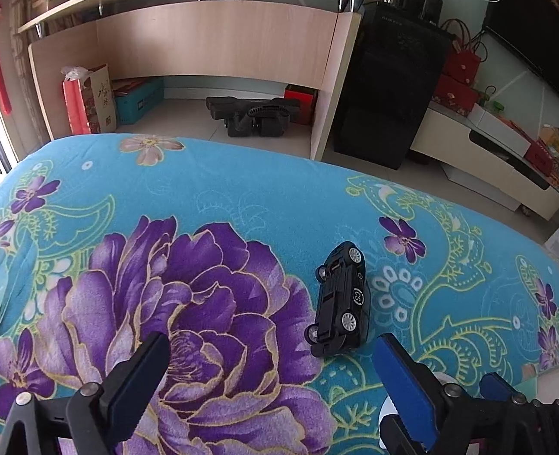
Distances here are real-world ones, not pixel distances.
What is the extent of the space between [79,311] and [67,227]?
0.09m

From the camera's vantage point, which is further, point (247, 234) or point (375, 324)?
point (247, 234)

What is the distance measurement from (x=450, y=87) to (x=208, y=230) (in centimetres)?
138.7

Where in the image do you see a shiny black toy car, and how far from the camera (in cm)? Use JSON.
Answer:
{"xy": [340, 300], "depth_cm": 14.2}

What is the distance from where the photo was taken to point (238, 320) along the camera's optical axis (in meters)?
0.15

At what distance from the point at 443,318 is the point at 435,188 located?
1.20m

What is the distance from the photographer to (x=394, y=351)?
0.290 ft

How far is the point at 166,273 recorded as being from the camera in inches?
6.44

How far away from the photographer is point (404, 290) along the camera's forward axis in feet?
0.59

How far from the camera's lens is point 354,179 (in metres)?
0.26

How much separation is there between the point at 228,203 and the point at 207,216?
0.071 feet

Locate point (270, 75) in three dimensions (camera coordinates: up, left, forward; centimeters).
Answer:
(71.5, 3.4, 110.0)

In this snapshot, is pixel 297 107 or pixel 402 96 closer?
pixel 402 96

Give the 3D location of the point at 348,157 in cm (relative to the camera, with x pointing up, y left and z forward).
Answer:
(31.8, -30.9, 114.5)

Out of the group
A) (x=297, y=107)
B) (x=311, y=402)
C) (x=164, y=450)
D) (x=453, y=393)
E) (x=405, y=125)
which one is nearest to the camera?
(x=453, y=393)

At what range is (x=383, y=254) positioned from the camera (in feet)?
0.65

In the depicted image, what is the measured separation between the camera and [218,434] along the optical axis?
10.4 centimetres

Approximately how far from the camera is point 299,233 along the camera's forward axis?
20.1cm
